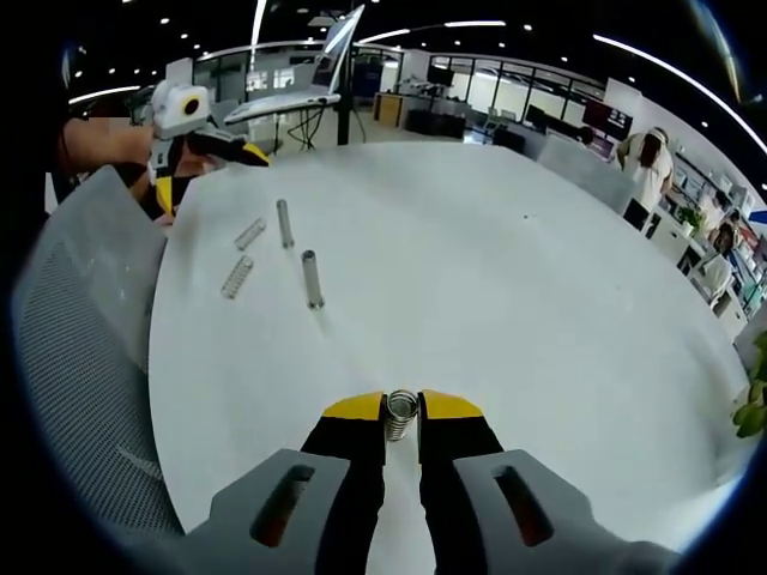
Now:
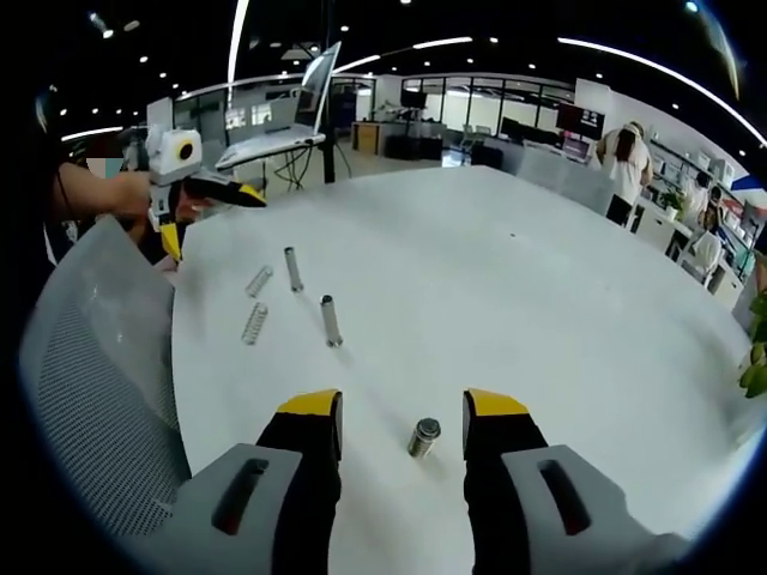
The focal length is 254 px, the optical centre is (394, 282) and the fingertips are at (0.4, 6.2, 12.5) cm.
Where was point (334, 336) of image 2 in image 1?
[316, 297]
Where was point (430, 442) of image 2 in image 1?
[404, 425]
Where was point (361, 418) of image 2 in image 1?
[332, 389]
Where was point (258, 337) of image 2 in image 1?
[238, 291]
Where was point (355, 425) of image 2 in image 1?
[329, 394]
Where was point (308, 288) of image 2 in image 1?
[299, 245]
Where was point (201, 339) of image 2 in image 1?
[186, 290]
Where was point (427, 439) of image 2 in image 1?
[399, 422]
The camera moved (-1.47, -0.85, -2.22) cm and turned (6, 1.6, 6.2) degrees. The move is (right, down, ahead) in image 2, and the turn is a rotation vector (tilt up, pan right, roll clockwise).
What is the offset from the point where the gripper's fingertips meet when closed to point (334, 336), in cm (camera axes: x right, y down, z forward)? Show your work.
In image 1: (316, 297)
Lens distortion: small
With the camera's turn undone = (316, 297) rotated by (-6, -1.6, -6.2) degrees = (311, 333)
Shift in x = 311 - 334 = -23 px
Pixels from centre = 311 - 394 = -83 px
Depth = (focal length * move right - pixels from centre * move ahead) / shift = (254 * (-1.47) - (-83) * (-2.22)) / (-23) = (-373.38 - 184.26) / (-23) = -557.64 / (-23) = 24.2 cm
Right of the camera ~ -5.9 cm
Down from the camera ~ 5.2 cm
Offset = (right, down, depth) - fingertips = (-5.9, 5.2, 24.2) - (0.4, 6.2, 12.5) = (-6.3, -1.0, 11.7) cm
Would closing now pinch that exact spot? no
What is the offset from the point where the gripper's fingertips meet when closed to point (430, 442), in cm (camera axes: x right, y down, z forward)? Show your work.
In image 1: (404, 425)
Lens distortion: too large to triangulate
Estimated depth ~ 13.4 cm
Right of the camera ~ 2.2 cm
Down from the camera ~ 9.9 cm
Offset = (right, down, depth) - fingertips = (2.2, 9.9, 13.4) - (0.4, 6.2, 12.5) = (1.8, 3.7, 0.9) cm
Would closing now pinch that exact spot? no
